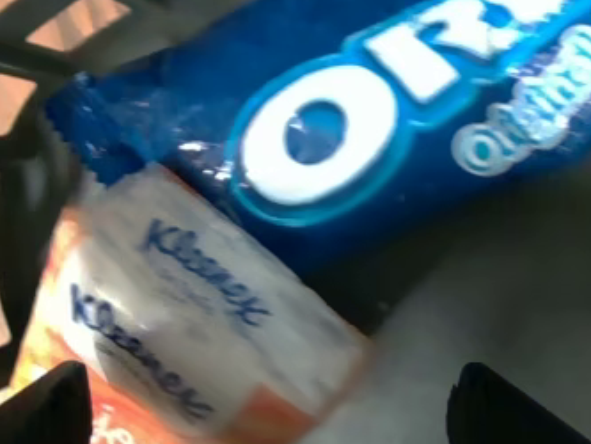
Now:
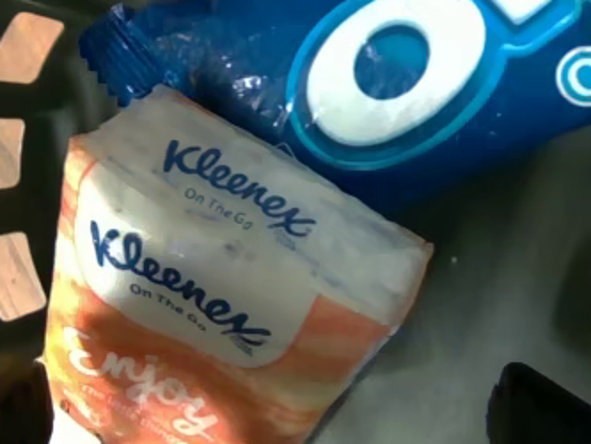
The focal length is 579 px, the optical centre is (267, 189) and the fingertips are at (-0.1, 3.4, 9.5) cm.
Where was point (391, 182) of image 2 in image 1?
[317, 237]
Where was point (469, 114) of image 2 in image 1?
[382, 180]
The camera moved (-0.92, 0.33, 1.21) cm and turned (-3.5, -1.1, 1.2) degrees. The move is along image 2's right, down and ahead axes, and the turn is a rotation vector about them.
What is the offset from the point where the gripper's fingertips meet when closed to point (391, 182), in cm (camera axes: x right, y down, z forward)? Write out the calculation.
In image 1: (317, 237)
Lens distortion: small
Without the rotation = (317, 237) rotated by (3.5, 1.1, -1.2) degrees = (329, 200)
Disparity in x = 329 − 391 = -62 px
Pixels from centre = 329 − 267 = 62 px
Depth = (focal length × move right − pixels from centre × move ahead) ÷ disparity = (579 × (-0.92) − 62 × 1.21) ÷ (-62) = (-532.68 − 75.02) ÷ (-62) = -607.7 ÷ (-62) = 9.8 cm
Right of the camera = (x − centre x) × depth ÷ focal length = (391 − 267) × 9.8 ÷ 579 = 2.1 cm
Down from the camera = (y − centre y) × depth ÷ focal length = (182 − 189) × 9.8 ÷ 579 = -0.1 cm
From the fingertips = (right, down, depth) − fingertips = (2.1, -0.1, 9.8) − (-0.1, 3.4, 9.5) = (2.2, -3.5, 0.3) cm
Between the fingers? no
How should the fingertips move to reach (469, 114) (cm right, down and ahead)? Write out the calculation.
In image 1: (382, 180)
Lens distortion: small
Without the rotation = (382, 180) rotated by (3.5, 1.1, -1.2) degrees = (393, 142)
Disparity in x = 393 − 469 = -76 px
Pixels from centre = 393 − 267 = 126 px
Depth = (focal length × move right − pixels from centre × move ahead) ÷ disparity = (579 × (-0.92) − 126 × 1.21) ÷ (-76) = (-532.68 − 152.46) ÷ (-76) = -685.14 ÷ (-76) = 9.0 cm
Right of the camera = (x − centre x) × depth ÷ focal length = (469 − 267) × 9.0 ÷ 579 = 3.1 cm
Down from the camera = (y − centre y) × depth ÷ focal length = (114 − 189) × 9.0 ÷ 579 = -1.2 cm
From the fingertips = (right, down, depth) − fingertips = (3.1, -1.2, 9.0) − (-0.1, 3.4, 9.5) = (3.2, -4.6, -0.5) cm
Between the fingers? no
